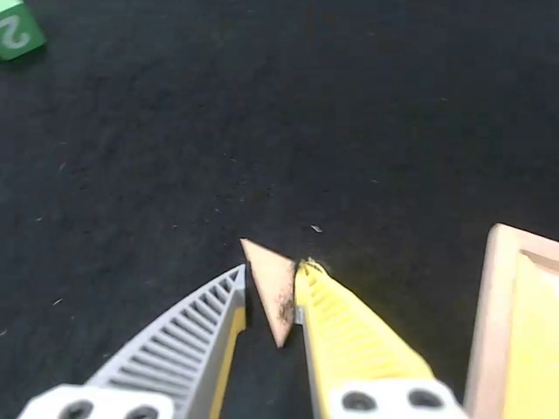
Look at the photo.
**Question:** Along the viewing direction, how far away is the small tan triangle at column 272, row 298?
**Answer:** 0.166 m

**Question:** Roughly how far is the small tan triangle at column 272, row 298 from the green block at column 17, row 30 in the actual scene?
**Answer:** 0.216 m

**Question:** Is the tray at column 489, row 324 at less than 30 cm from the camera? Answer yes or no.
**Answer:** Yes

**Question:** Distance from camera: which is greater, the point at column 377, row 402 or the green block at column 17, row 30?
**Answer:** The green block at column 17, row 30

